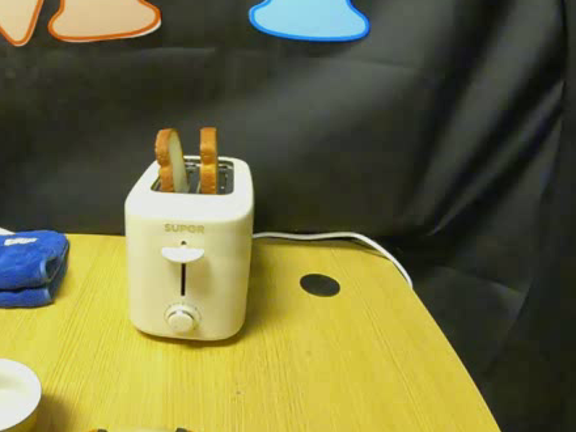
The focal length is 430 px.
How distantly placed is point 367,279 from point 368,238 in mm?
92

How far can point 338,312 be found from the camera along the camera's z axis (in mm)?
520

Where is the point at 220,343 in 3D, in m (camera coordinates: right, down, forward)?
(-0.068, 0.157, 0.433)

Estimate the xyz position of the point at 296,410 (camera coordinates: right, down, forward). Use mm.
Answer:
(19, 197, 349)

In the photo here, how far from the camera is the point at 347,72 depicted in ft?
1.871

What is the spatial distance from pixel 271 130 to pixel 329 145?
87 millimetres

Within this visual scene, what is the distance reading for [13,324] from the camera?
399 millimetres

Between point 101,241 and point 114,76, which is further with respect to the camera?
point 101,241

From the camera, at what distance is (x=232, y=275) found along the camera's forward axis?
40.0cm

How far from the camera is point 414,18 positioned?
1.772 ft

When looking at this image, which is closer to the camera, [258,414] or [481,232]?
[258,414]

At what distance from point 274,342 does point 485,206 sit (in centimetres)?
45.5

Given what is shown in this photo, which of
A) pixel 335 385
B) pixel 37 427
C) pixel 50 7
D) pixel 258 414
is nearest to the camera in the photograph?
pixel 37 427

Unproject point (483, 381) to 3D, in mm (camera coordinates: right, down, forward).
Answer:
(448, 361, 764)

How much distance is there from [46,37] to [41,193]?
30.0 centimetres

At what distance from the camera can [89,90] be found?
0.552 meters

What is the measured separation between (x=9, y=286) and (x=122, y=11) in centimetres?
46.1

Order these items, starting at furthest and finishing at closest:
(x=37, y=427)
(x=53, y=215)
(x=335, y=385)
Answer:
(x=53, y=215) > (x=335, y=385) > (x=37, y=427)

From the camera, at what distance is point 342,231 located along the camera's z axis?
0.670 m

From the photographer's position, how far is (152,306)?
40.1 cm

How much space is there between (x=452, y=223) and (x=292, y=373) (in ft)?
1.380

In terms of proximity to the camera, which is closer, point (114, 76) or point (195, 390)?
point (195, 390)

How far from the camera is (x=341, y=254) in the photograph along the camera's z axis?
0.681m
